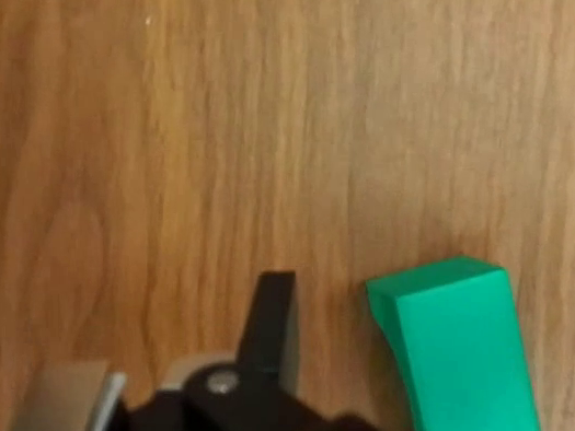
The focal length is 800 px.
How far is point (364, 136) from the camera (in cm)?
22.3
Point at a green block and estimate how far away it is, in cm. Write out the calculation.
Location: (468, 370)
Edge pixels: (404, 384), (526, 359)
Apparent size = sqrt((526 - 404)**2 + (384 - 359)**2) = 125 px
True size ~ 3.3 cm
Distance = focal length * true size / apparent size = 800 * 3.3 / 125 = 21.1 cm
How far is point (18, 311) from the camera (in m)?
0.202
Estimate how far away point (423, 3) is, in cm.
22.7
